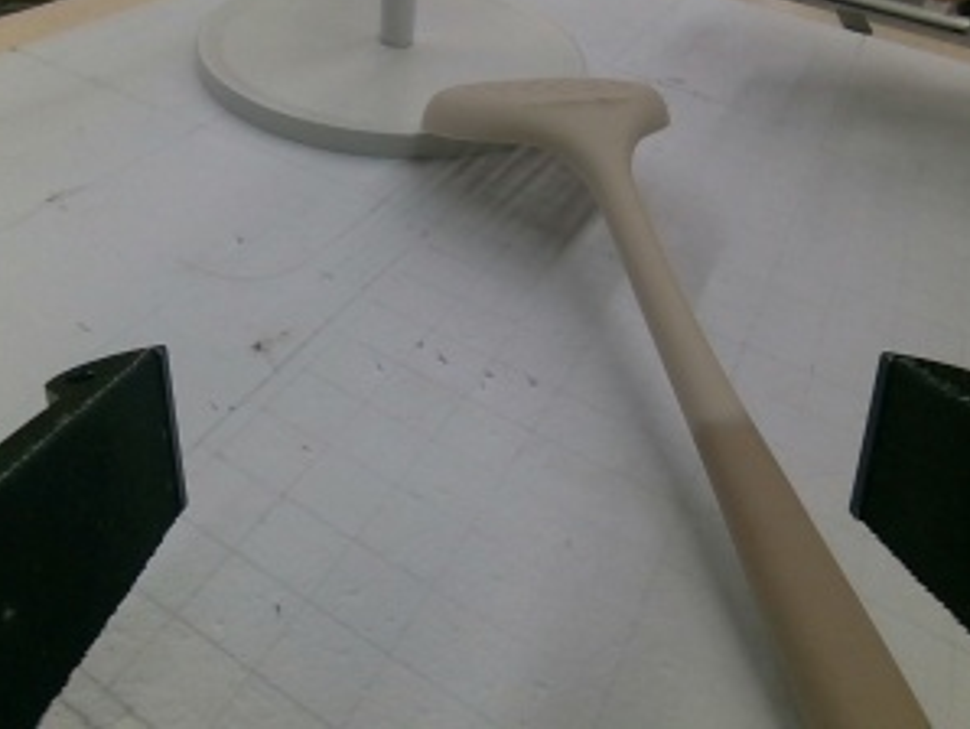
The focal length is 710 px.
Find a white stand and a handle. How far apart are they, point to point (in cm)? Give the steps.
White stand: pixel (327, 53), depth ≈ 37.0 cm
Handle: pixel (851, 688), depth ≈ 16.2 cm
Gap across the image ≈ 27.8 cm
Depth gap = 37.0 - 16.2 = 20.8 cm
Straight-line distance = √(gap across the image² + depth gap²) = √(27.8² + 20.8²) = 34.7 cm
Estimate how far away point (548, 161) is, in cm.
33.4
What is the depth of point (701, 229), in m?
0.305
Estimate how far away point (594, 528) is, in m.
0.195
